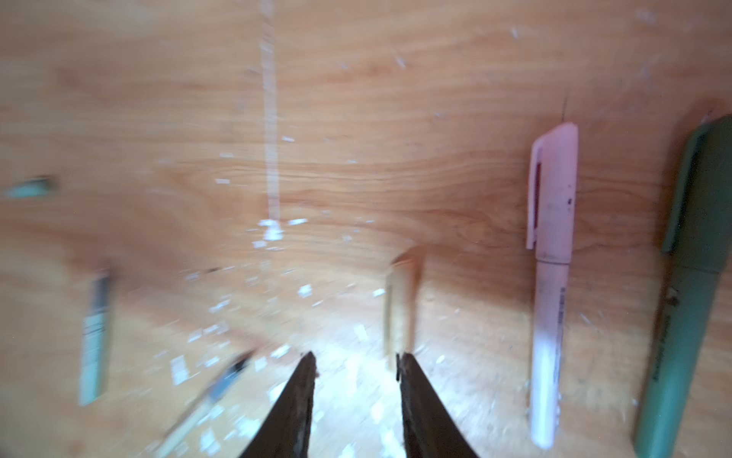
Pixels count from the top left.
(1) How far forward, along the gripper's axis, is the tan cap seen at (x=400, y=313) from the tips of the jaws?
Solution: 1.9 in forward.
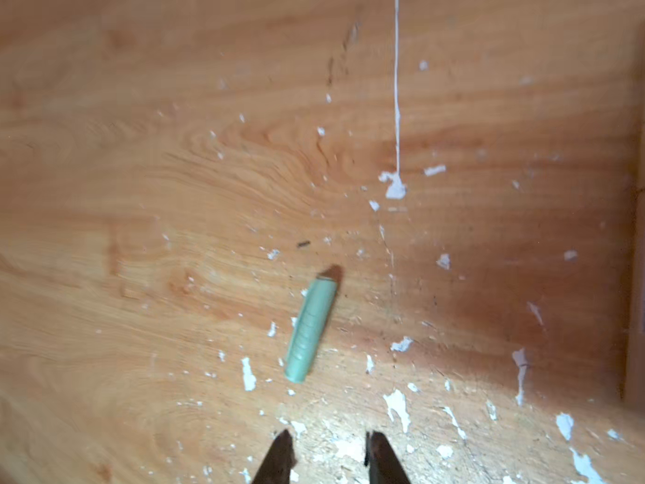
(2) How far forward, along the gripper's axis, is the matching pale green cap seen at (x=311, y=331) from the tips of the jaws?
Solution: 3.1 in forward.
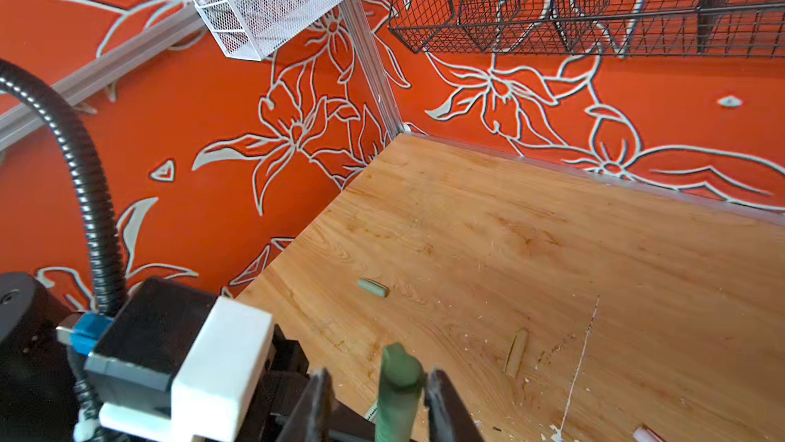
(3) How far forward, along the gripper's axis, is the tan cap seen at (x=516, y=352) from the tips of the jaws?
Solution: 9.5 in forward.
